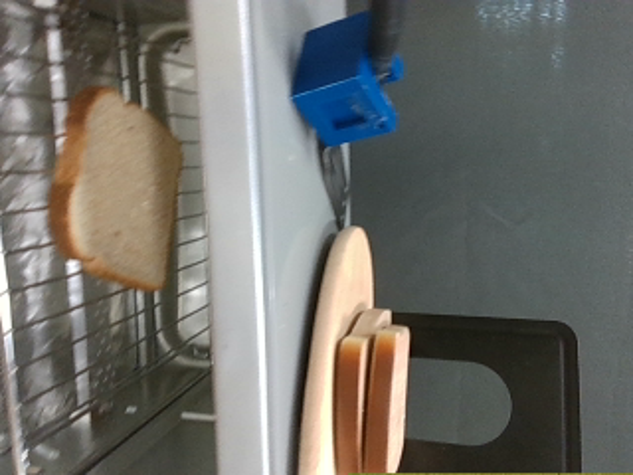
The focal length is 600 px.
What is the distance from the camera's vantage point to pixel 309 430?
30.5cm

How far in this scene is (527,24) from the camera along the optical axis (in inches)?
21.15

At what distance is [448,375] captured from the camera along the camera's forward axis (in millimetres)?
602

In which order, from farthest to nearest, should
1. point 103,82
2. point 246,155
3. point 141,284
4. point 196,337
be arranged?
point 196,337 → point 103,82 → point 141,284 → point 246,155

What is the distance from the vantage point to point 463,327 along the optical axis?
0.426 meters

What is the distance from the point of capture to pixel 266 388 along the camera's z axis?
11.01 inches

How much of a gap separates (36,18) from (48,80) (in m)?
0.037

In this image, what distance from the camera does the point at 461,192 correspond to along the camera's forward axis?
56.6 cm

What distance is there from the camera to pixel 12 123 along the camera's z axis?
0.363m

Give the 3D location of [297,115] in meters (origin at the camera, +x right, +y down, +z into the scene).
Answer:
(-0.015, -0.062, 0.317)

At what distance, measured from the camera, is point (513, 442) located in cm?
39.6

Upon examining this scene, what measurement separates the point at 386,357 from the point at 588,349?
0.316 metres

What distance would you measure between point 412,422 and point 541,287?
18.8 cm

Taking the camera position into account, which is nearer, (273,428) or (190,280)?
(273,428)

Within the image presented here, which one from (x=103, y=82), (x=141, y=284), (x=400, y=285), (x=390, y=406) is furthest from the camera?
(x=400, y=285)

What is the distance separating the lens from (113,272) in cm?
33.0

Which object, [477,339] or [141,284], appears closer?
[141,284]

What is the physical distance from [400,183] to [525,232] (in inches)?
4.85

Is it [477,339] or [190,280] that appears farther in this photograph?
[190,280]

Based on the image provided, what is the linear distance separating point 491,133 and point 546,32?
0.097 m

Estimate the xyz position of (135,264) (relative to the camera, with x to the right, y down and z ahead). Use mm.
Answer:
(-109, 17, 349)

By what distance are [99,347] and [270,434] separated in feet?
0.642

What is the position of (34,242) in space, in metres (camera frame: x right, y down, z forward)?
(-0.183, 0.005, 0.382)
